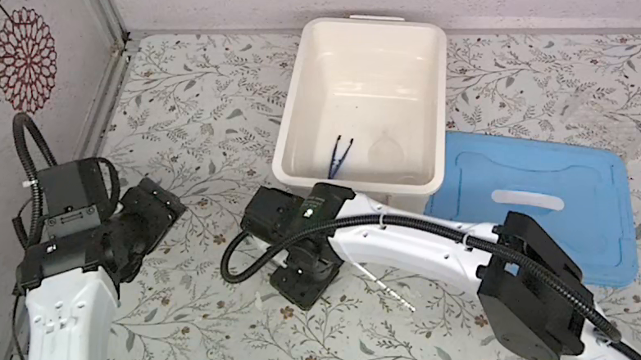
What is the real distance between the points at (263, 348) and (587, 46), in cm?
82.6
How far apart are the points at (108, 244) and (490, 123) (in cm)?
70.0
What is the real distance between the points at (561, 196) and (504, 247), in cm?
43.2
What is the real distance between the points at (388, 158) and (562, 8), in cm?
51.3
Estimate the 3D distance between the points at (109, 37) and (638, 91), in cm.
105.0
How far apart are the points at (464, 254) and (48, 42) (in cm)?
82.6
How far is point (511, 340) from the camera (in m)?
0.583
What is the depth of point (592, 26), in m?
1.282
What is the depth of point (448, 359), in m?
0.840
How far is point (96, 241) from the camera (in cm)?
57.0
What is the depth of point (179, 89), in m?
1.157
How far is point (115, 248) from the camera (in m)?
0.595
